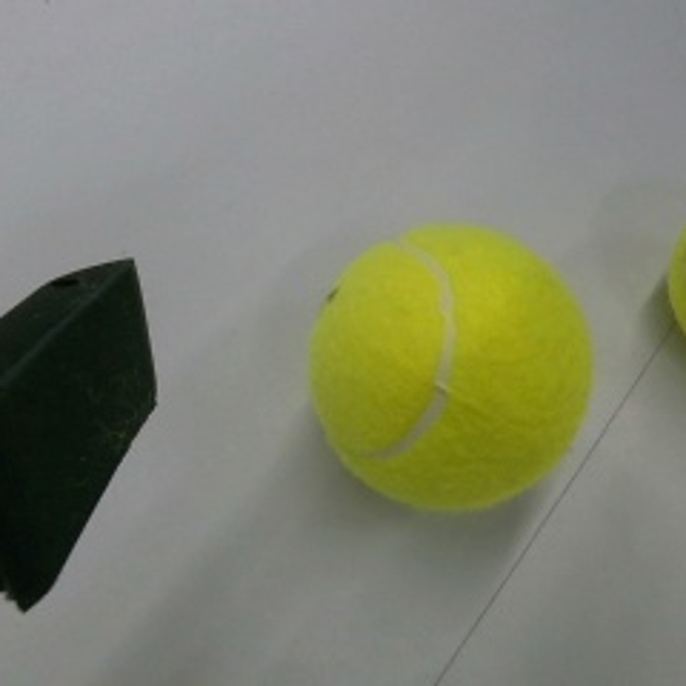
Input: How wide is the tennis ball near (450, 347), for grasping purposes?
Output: It's about 6.0 cm across.
